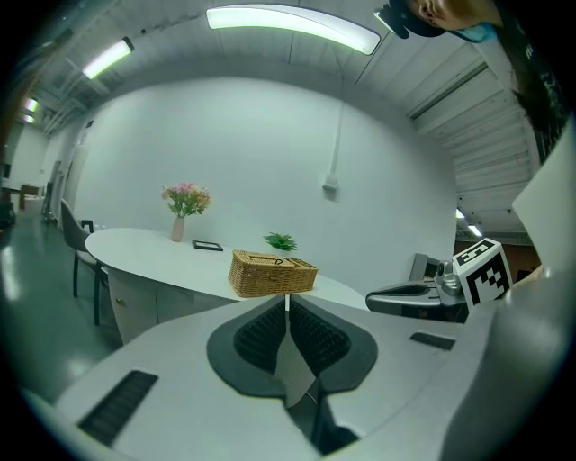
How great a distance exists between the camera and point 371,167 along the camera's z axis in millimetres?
972

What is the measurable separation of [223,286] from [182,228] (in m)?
0.487

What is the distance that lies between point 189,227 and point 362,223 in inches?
48.65

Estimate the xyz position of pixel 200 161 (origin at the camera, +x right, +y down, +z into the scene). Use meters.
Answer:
(-0.627, -0.484, 0.817)

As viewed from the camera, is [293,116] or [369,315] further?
[293,116]

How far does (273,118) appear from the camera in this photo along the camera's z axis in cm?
87.8

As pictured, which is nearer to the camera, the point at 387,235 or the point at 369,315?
the point at 369,315

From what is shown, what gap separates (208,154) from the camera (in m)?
0.824

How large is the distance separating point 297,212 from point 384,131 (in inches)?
48.41

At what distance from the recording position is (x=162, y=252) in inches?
16.20

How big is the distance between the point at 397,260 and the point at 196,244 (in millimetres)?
1500

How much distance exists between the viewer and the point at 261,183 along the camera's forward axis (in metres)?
0.868

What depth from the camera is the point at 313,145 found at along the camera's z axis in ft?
2.993

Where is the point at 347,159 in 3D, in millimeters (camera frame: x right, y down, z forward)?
(464, -541, 945)

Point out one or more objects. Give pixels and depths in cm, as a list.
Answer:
- box (272,272): 39.2 cm
- green plant (283,241): 72.3 cm

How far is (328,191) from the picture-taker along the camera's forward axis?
0.922m

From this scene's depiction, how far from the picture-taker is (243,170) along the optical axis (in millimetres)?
853

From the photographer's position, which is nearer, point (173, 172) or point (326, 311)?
point (326, 311)
